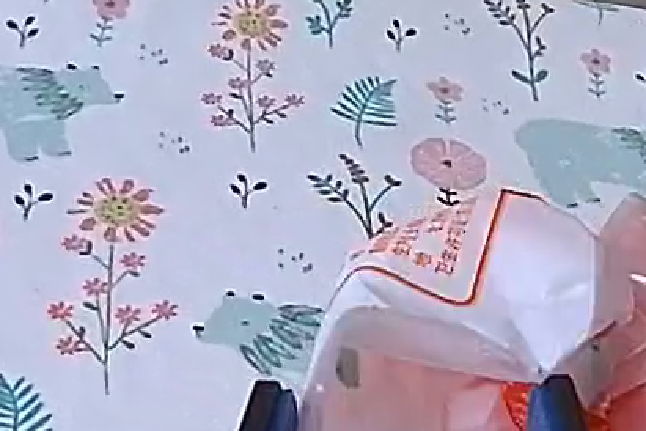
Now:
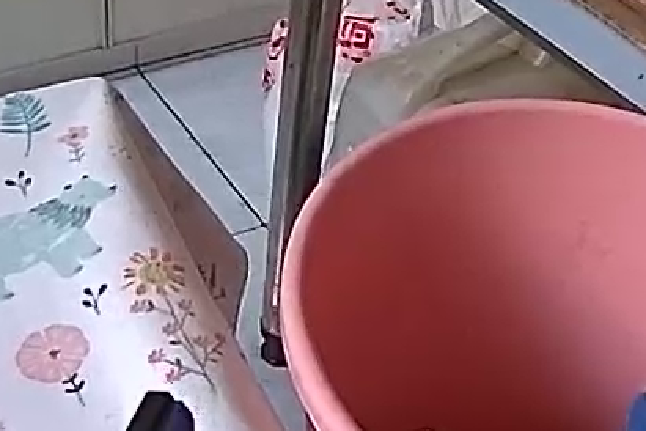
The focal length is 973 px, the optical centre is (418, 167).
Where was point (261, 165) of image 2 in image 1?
out of view
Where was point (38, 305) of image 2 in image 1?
out of view
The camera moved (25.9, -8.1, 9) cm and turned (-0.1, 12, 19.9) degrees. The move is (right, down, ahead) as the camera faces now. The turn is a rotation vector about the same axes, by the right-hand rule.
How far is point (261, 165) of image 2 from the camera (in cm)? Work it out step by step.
Same point in image 1: out of view, so can't triangulate
Estimated depth ≈ 110.6 cm
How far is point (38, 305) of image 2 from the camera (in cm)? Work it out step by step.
Same point in image 1: out of view, so can't triangulate
Estimated depth ≈ 28.5 cm
